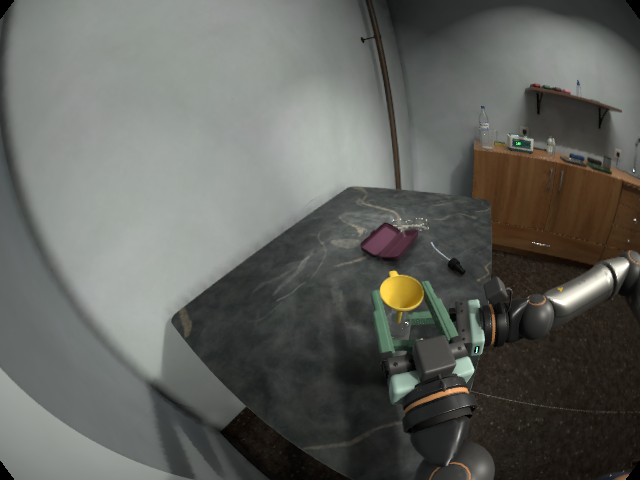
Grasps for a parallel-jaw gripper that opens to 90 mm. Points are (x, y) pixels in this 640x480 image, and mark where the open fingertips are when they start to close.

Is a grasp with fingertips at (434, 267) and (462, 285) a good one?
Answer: No

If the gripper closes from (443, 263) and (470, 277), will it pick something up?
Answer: Yes

